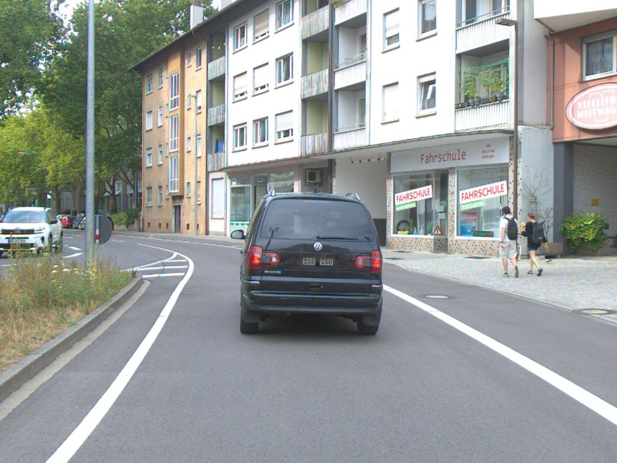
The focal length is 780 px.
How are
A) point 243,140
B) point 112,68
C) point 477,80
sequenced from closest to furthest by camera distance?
point 477,80
point 243,140
point 112,68

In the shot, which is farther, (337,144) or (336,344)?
(337,144)

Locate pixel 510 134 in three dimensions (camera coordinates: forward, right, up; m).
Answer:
(24.71, 6.52, 2.97)

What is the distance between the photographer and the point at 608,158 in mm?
25980

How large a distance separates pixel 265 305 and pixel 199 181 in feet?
143

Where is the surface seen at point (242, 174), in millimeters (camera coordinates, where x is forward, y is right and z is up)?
(45681, -3795, 3164)

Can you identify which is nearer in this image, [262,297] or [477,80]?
[262,297]

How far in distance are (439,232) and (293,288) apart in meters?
20.7

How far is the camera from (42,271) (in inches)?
510

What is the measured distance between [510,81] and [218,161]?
87.8 feet

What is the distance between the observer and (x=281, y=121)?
135ft

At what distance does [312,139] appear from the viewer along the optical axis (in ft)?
123

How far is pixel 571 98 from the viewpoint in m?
24.1

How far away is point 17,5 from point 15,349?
5.22m

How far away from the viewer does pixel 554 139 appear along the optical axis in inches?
976

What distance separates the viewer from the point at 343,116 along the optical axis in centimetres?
3557

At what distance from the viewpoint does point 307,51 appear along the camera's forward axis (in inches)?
1510

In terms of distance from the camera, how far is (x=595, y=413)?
6.10 metres

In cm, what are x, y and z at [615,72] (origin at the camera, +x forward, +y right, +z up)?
(2268, 919, 456)

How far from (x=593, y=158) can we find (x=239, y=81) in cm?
2549

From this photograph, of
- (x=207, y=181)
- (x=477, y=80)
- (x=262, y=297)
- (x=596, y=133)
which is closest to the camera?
(x=262, y=297)

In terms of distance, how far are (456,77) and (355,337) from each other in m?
19.5

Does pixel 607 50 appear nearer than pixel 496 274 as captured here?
No
